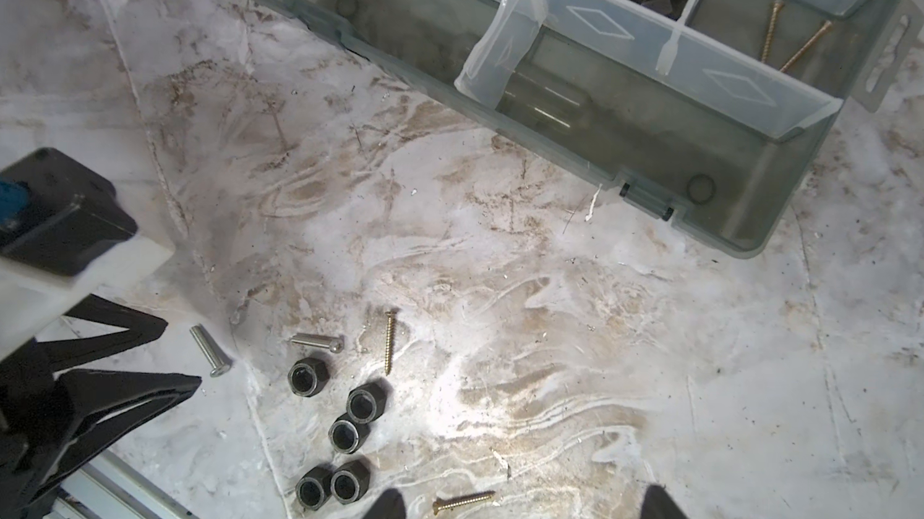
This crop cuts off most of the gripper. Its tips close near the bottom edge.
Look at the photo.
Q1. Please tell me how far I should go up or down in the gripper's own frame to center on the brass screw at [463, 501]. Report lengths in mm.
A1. Shift 146 millimetres down.

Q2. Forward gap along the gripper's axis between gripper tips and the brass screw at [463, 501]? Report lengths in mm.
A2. I'd say 109 millimetres.

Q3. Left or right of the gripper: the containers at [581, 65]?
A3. Pretty sure it's right.

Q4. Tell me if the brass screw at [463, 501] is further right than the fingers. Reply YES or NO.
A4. NO.

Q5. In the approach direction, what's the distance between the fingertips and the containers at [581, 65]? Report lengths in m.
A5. 0.202 metres ahead.

